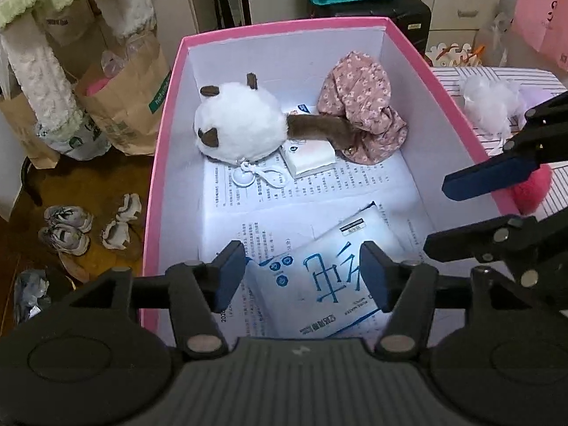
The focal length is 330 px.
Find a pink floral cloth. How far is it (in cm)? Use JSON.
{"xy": [355, 92], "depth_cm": 27.0}
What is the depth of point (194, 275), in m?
0.110
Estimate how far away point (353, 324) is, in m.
0.214
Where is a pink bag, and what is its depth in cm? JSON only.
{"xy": [551, 14], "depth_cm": 73.9}
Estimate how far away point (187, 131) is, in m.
0.267
